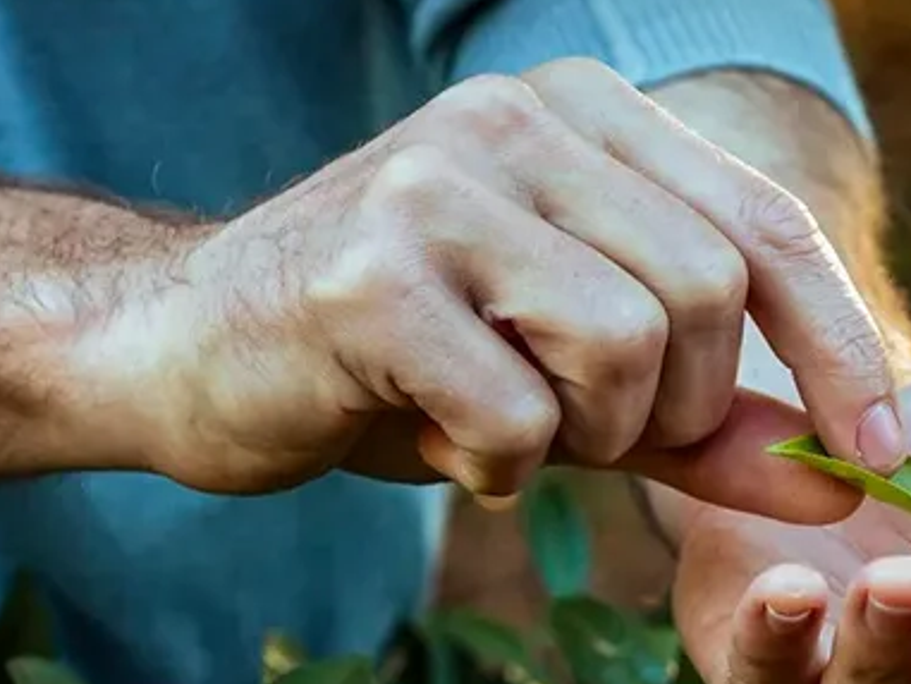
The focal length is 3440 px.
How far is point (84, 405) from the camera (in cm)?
64.7
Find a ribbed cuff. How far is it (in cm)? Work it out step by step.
Location: (668, 20)
Edge pixels: (491, 10), (840, 29)
Span in the image = sqrt((840 - 491)**2 + (29 - 10)**2) = 350 px
Actual span ~ 8.6 cm
Depth = focal length * actual span / span in the image = 3440 * 8.6 / 350 = 84.5 cm
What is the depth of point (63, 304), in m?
0.653
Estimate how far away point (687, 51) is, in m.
0.831
